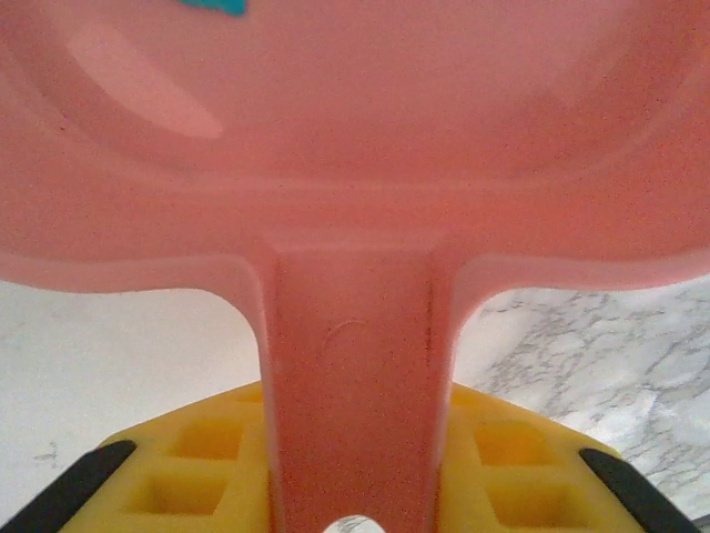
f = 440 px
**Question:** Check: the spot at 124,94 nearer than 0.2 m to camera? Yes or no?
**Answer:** yes

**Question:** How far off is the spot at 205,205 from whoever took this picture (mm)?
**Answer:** The spot at 205,205 sits about 75 mm away.

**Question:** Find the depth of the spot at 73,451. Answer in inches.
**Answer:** Its depth is about 5.7 in.

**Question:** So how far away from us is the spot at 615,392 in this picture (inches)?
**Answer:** Close to 5.5 in.

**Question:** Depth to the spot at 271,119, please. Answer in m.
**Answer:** 0.081 m.

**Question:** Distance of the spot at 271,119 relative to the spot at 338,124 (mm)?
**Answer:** Looks like 13 mm.

